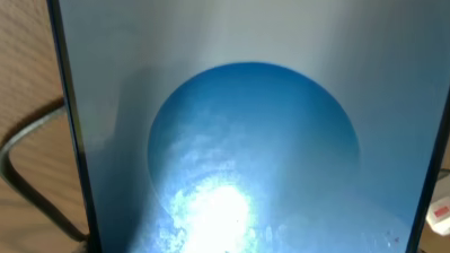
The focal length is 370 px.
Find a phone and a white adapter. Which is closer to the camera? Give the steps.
Phone: at (264, 51), depth ≈ 6.9 cm
White adapter: at (447, 216), depth ≈ 44.7 cm
Depths: 6.9 < 44.7
Closer to the camera: phone
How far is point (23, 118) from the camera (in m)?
0.170
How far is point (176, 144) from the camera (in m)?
0.075
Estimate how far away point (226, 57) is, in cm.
7.0
